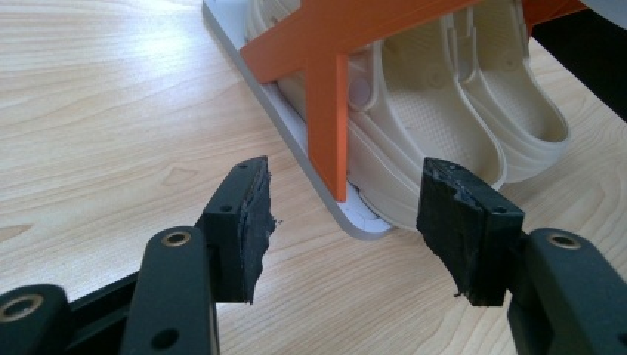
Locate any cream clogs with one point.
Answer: x=444, y=111
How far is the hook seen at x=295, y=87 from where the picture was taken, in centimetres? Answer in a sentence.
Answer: I can't tell, because I don't see any hook.
